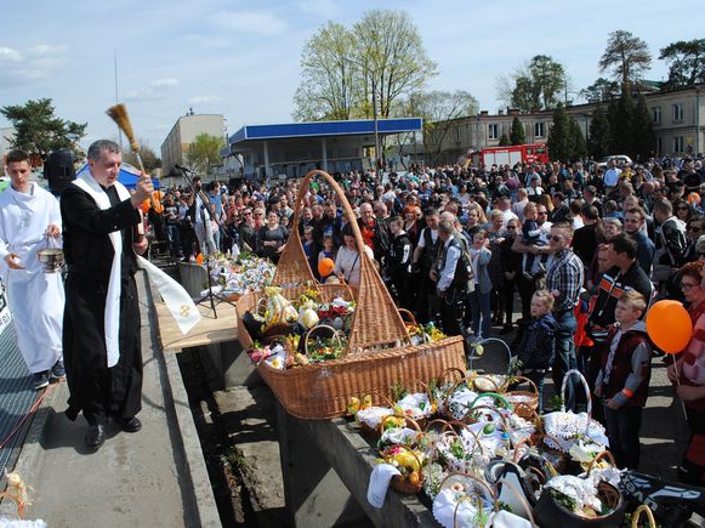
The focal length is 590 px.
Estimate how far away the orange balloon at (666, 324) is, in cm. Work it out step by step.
Endpoints: (668, 299), (668, 354)
Physical span ~ 32.2 cm
Span in the image = 354 - 299 = 55 px
Distance from the camera = focal length * physical span / span in the image = 590 * 32.2 / 55 = 345.4 cm
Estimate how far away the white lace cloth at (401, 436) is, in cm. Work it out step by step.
Endpoints: (380, 436), (418, 436)
Physical span ~ 20.0 cm
Span in the image = 418 - 380 = 38 px
Distance from the camera = focal length * physical span / span in the image = 590 * 20.0 / 38 = 310.5 cm
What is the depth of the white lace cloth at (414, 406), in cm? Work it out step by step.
Endpoints: (396, 406), (432, 406)
Physical span ~ 21.9 cm
Span in the image = 432 - 396 = 36 px
Distance from the camera = focal length * physical span / span in the image = 590 * 21.9 / 36 = 358.9 cm
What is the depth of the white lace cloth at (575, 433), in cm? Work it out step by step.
Endpoints: (543, 438), (607, 437)
Physical span ~ 31.7 cm
Span in the image = sqrt((607 - 543)**2 + (438 - 437)**2) = 64 px
Distance from the camera = focal length * physical span / span in the image = 590 * 31.7 / 64 = 292.2 cm
